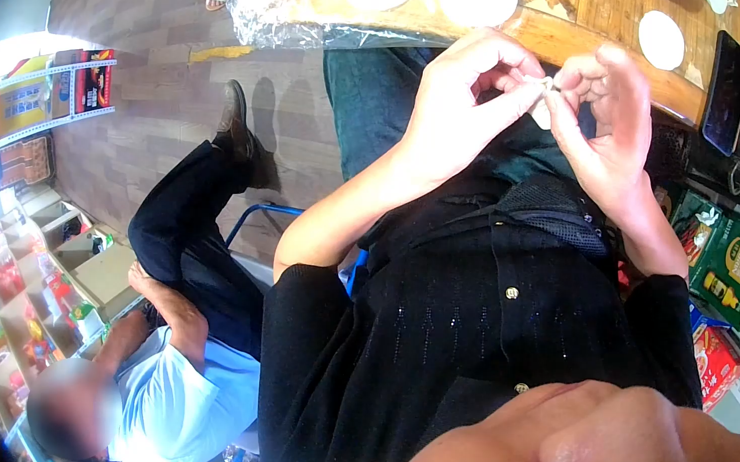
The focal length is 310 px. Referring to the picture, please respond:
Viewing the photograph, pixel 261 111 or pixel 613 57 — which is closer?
pixel 613 57

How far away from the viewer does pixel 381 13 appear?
26.6 cm

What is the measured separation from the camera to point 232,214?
123.2 centimetres

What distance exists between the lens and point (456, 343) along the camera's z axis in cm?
22.5

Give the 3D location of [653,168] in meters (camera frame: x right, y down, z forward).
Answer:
(0.820, -0.171, 0.605)

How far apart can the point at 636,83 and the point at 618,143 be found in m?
0.045

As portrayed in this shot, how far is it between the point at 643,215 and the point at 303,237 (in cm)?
33.5

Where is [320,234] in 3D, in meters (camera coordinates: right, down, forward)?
(-0.050, 0.003, 0.307)

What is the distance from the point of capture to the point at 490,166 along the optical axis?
39.1 centimetres

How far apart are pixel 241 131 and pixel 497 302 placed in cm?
94.2

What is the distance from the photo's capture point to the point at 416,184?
22.8cm

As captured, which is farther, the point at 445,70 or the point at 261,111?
the point at 261,111

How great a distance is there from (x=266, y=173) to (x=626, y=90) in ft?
3.647

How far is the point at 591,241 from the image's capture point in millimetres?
286

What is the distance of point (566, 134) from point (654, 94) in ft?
0.646

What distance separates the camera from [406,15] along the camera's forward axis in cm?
26.0

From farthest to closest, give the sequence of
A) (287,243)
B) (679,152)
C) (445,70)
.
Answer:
(679,152), (287,243), (445,70)

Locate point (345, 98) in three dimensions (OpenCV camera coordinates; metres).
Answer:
(-0.036, -0.173, 0.380)

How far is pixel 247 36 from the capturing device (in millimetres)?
320

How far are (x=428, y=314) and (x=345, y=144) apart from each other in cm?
26.8

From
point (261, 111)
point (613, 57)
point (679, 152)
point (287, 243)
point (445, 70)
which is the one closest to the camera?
point (613, 57)

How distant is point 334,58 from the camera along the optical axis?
36.0 cm
